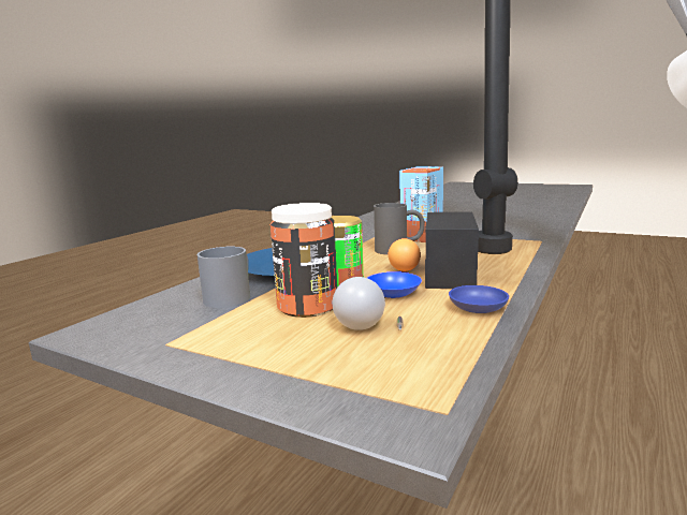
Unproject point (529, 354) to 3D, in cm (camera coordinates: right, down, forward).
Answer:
(90.3, 47.1, 233.3)

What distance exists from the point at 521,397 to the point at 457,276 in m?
1.464

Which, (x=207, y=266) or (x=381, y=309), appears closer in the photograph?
(x=381, y=309)

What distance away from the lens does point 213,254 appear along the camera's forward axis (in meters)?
0.753

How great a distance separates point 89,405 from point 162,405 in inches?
72.70

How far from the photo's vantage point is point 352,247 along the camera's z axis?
0.732m

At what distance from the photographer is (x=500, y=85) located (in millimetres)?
864

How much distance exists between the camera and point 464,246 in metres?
0.723

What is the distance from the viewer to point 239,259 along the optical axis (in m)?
0.709

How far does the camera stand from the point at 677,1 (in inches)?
21.14

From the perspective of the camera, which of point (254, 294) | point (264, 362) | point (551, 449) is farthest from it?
point (551, 449)

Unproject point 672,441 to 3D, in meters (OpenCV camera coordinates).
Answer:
(1.145, 0.641, 1.675)

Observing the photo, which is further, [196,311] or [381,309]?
[196,311]

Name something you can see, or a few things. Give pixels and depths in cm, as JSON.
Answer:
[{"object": "jar", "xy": [304, 259], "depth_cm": 63.0}, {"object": "mug", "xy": [393, 225], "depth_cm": 93.9}, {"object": "bowl", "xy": [396, 282], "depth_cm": 76.1}, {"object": "ball", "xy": [404, 254], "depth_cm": 81.4}]

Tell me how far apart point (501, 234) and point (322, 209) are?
449 mm

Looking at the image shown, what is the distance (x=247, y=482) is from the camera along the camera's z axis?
1565mm

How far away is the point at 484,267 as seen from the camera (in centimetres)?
84.7

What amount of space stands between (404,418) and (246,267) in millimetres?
385
